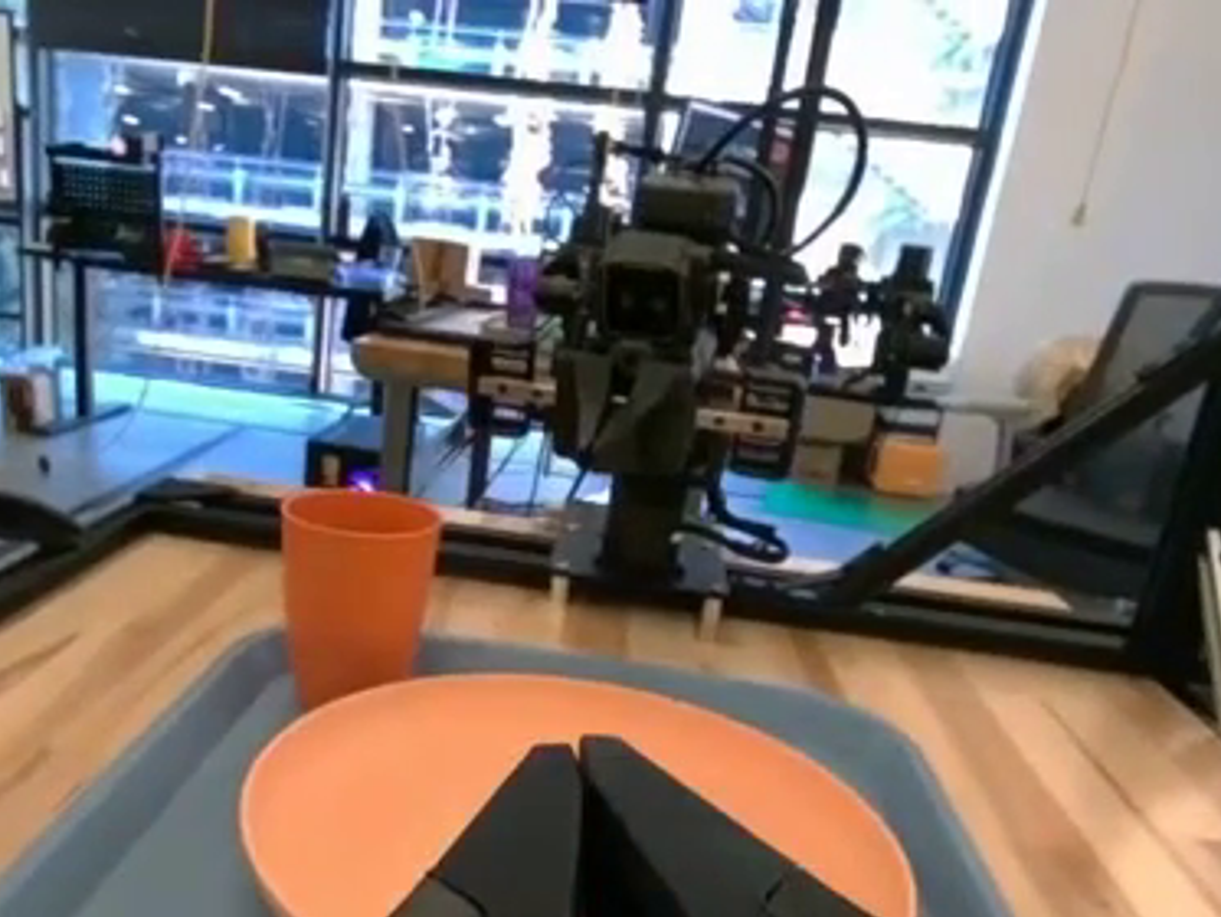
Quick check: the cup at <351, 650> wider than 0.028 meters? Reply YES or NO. YES
